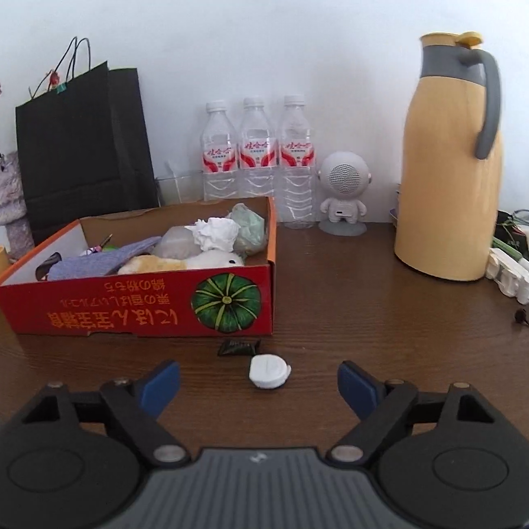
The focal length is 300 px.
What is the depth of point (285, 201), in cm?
48.7
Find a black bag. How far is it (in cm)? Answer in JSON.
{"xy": [83, 155], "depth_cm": 40.3}
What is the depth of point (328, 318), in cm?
29.0
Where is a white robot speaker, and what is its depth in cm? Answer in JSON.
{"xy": [342, 191], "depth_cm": 45.0}
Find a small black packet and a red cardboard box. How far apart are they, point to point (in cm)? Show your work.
Small black packet: pixel (239, 347), depth ≈ 25.2 cm
Red cardboard box: pixel (128, 309), depth ≈ 25.7 cm
Gap across the image ≈ 10.6 cm
Depth gap = 25.7 - 25.2 = 0.5 cm
Straight-line distance = √(gap across the image² + depth gap²) = √(10.6² + 0.5²) = 10.6 cm
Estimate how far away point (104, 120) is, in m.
0.369
